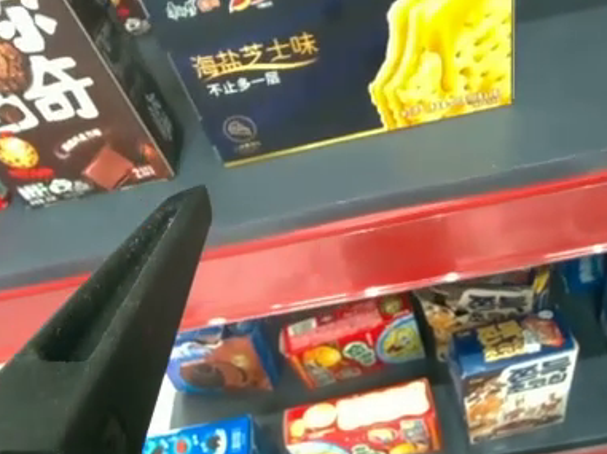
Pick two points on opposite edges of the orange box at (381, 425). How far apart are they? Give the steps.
Actual size ≈ 15.6 cm
Endpoints: (287, 446), (436, 413)
Size in the image = √((436 - 287)² + (446 - 413)²) = 153 px
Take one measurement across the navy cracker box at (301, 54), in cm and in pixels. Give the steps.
Actual size ≈ 16.5 cm
Endpoints: (169, 54), (510, 54)
Size in the image = 510 - 169 = 341 px
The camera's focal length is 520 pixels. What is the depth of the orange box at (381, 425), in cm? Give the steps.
Depth = focal length · actual size / size in the image = 520 · 15.6 / 153 = 53.0 cm
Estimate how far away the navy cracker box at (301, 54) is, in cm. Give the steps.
Depth = focal length · actual size / size in the image = 520 · 16.5 / 341 = 25.2 cm
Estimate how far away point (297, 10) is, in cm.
23.2
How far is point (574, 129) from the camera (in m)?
0.259
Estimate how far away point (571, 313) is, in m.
0.615
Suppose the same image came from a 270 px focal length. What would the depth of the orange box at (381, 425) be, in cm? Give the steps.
Depth = focal length · actual size / size in the image = 270 · 15.6 / 153 = 27.5 cm
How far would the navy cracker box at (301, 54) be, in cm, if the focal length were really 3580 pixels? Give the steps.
Depth = focal length · actual size / size in the image = 3580 · 16.5 / 341 = 173.2 cm
